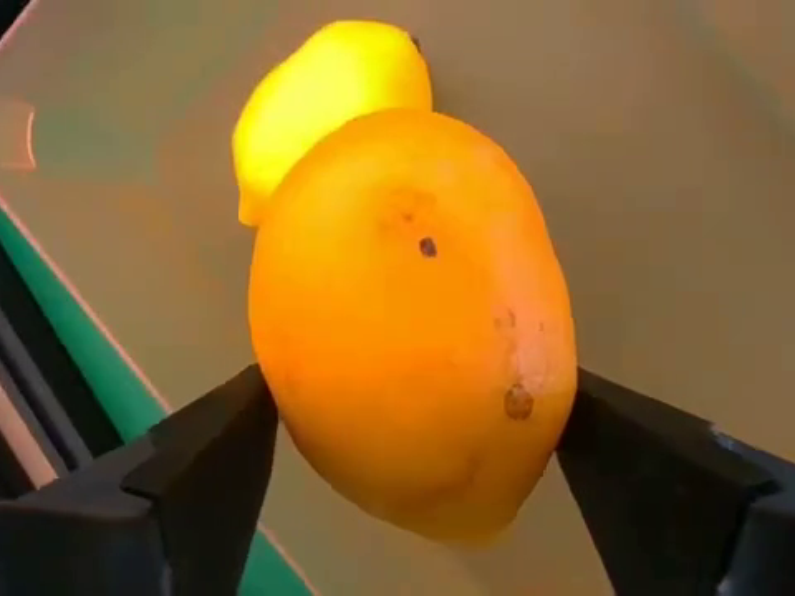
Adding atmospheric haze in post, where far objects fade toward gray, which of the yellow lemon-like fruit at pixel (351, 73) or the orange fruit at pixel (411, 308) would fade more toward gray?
the yellow lemon-like fruit
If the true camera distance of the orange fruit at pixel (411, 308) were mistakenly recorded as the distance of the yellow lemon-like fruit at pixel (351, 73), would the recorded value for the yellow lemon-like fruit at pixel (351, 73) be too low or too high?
too low
